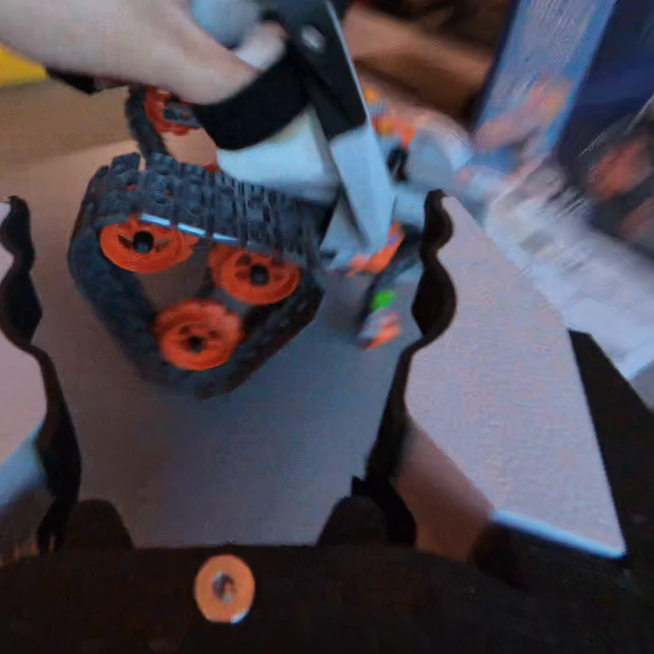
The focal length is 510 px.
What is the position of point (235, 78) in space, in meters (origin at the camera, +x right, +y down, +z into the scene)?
(-0.029, -0.079, 0.149)

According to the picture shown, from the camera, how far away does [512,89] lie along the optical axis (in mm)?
368

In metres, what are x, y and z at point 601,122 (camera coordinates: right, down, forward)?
(0.166, -0.131, 0.337)

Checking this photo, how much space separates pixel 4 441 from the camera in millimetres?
65

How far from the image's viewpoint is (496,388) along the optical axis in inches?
3.32

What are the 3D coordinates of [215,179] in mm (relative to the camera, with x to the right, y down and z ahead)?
(-40, -52, 172)

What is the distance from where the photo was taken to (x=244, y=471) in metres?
0.230

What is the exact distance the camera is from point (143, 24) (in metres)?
0.134

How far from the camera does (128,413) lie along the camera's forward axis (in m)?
0.235

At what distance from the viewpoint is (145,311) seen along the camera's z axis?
0.637ft

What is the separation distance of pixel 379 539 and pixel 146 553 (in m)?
0.026

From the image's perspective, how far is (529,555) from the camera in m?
0.067

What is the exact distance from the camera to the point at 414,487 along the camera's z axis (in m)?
0.078
